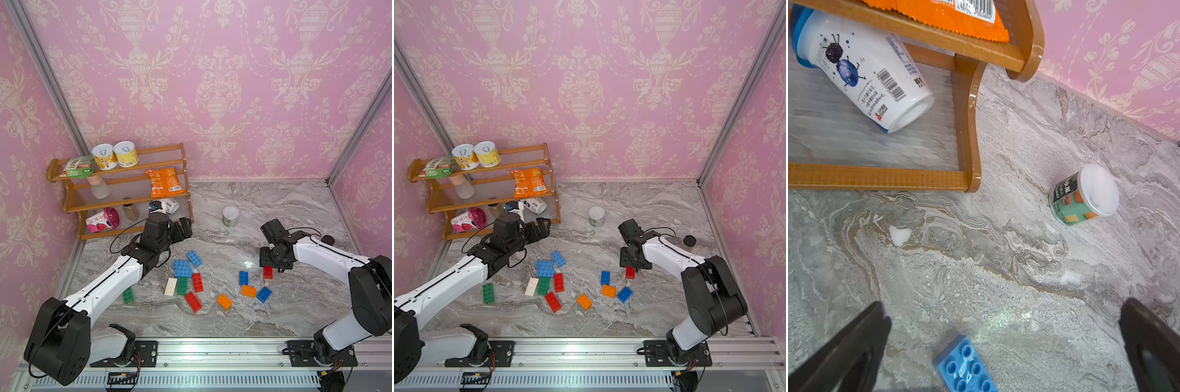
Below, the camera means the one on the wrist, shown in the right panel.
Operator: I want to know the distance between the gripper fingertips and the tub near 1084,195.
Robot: about 0.229 metres
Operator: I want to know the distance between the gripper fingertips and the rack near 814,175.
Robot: about 0.204 metres
